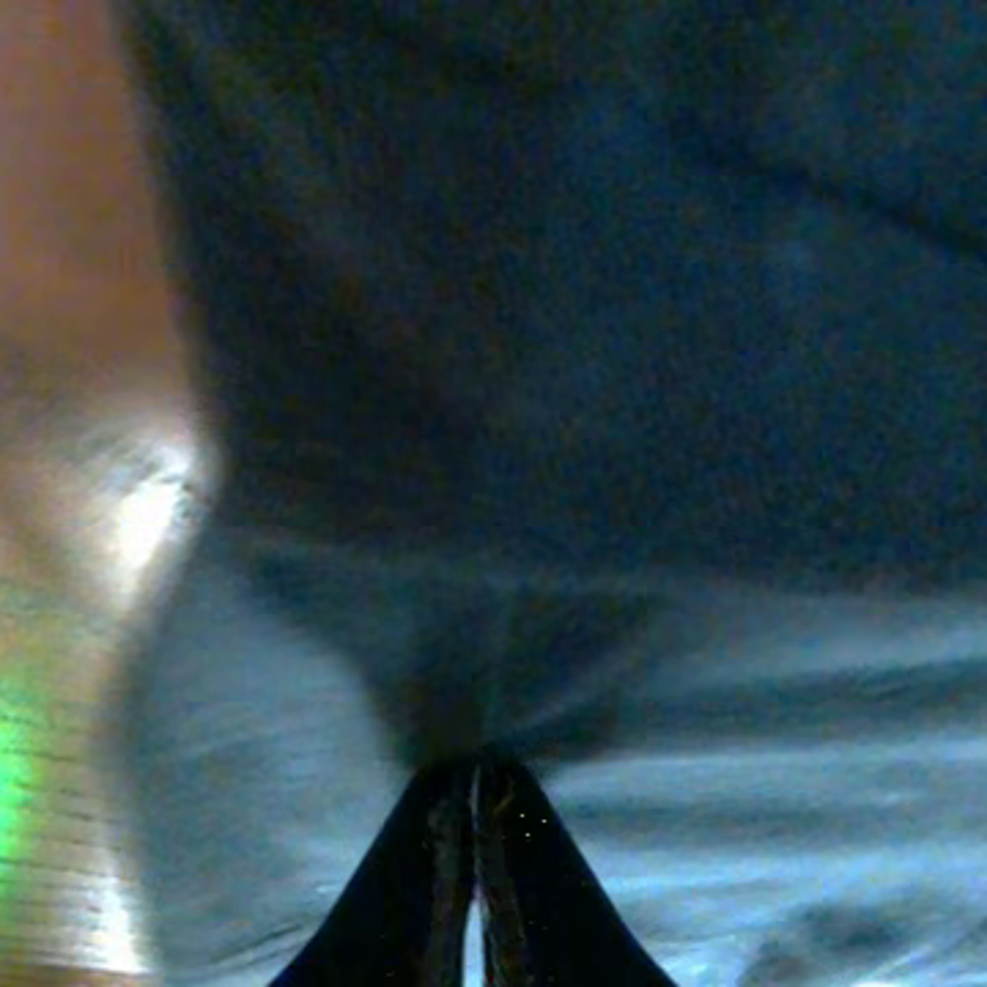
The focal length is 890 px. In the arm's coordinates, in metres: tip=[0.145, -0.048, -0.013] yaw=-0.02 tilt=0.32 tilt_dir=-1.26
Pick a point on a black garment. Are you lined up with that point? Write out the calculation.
Black garment: pixel (780, 333)
Spot straight below the gripper: (465, 766)
Offset right in the picture ≈ 0.023 m
Offset up in the picture ≈ 0.054 m
Picture right, in the arm's axes = (cos(yaw), sin(yaw)) = (cos(-0.02), sin(-0.02)) = (1.000, -0.020)
Picture up, in the arm's axes = (-sin(yaw), cos(yaw)) = (0.020, 1.000)
Move = offset right × picture right + offset up × picture up = 0.023 × (1.000, -0.020) + 0.054 × (0.020, 1.000) = (0.024, 0.054) m
New position = tip + move = (0.145, -0.048) + (0.024, 0.054) = (0.169, 0.006) m
Distance to move = √(0.024² + 0.054²) = 0.059 m
Lined up (within 0.02 m)? 0.059 ≥ 0.02, so no
